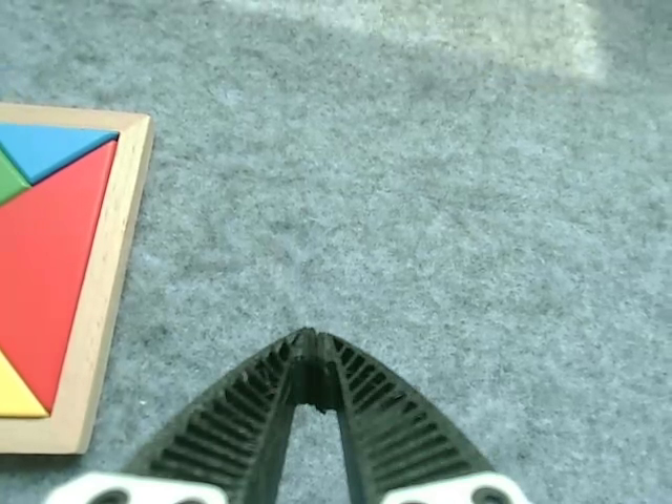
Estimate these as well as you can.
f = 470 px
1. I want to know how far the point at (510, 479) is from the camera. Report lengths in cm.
15.8 centimeters
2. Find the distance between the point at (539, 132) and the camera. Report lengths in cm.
21.7 centimeters
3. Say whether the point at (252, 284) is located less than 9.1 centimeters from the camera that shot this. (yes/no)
no
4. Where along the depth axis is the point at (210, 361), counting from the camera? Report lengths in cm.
16.0 centimeters
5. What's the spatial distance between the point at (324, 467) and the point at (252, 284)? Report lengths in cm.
6.7 centimeters
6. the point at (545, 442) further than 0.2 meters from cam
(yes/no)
no
